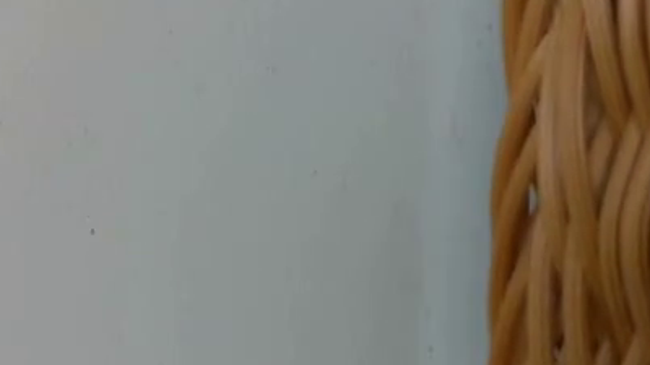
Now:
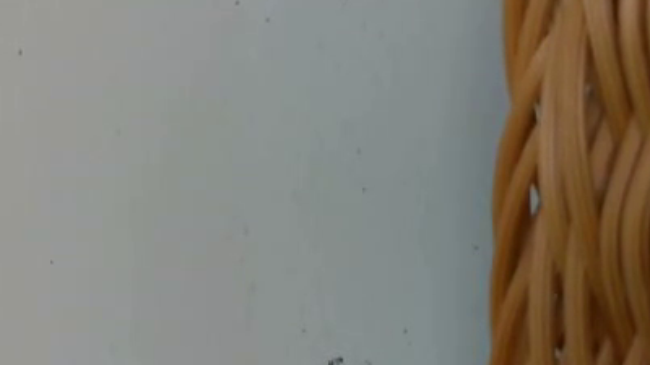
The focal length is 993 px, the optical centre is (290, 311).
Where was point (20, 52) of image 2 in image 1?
[89, 224]
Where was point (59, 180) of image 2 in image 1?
[120, 355]
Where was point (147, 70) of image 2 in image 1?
[218, 235]
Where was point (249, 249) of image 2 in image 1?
out of view
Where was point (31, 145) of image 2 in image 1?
[94, 319]
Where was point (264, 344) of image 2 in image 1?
out of view
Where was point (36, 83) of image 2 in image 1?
[104, 255]
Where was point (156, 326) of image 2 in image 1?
out of view
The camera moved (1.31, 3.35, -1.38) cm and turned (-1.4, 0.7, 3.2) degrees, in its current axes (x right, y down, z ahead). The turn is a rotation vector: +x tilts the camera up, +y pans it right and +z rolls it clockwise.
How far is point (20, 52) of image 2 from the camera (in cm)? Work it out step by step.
In image 1: (89, 224)
Lens distortion: small
With the camera's turn undone = (89, 224) rotated by (1.4, -0.7, -3.2) degrees = (71, 211)
Disparity in y = 211 − 52 = 159 px
Pixels from centre = 211 − 311 = -100 px
Depth = (focal length × move down − pixels from centre × move ahead) / disparity = (993 × 3.35 − (-100) × (-1.38)) / 159 = (3326.55 − 138) / 159 = 3188.55 / 159 = 20.1 cm
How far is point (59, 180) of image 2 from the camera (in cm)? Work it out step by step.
In image 1: (120, 355)
Lens distortion: small
With the camera's turn undone = (120, 355) rotated by (1.4, -0.7, -3.2) degrees = (110, 341)
Disparity in y = 341 − 180 = 161 px
Pixels from centre = 341 − 311 = 30 px
Depth = (focal length × move down − pixels from centre × move ahead) / disparity = (993 × 3.35 − 30 × (-1.38)) / 161 = (3326.55 − (-41.4)) / 161 = 3367.95 / 161 = 20.9 cm
